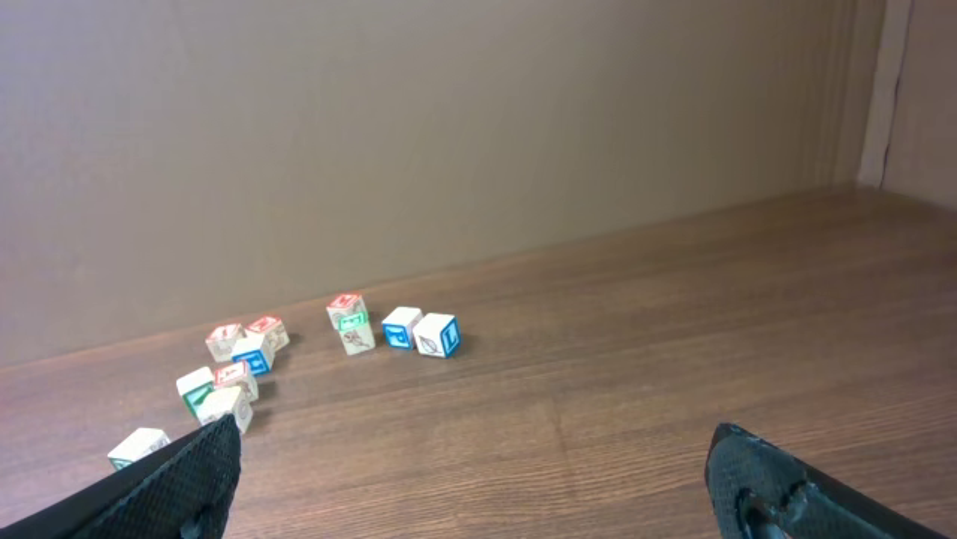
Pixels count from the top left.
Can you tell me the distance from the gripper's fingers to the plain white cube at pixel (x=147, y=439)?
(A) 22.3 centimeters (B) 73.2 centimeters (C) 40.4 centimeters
C

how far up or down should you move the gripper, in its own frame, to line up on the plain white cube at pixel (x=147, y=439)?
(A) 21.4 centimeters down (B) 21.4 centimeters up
A

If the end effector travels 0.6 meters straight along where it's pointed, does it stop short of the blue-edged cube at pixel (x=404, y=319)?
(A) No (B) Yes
A

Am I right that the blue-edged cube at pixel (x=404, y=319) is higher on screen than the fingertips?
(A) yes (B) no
A

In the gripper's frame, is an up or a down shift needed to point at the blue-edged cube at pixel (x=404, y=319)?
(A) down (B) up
A

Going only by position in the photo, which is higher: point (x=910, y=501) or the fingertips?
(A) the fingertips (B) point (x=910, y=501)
A

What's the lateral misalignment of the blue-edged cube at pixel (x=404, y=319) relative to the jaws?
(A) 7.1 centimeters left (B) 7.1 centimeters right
A

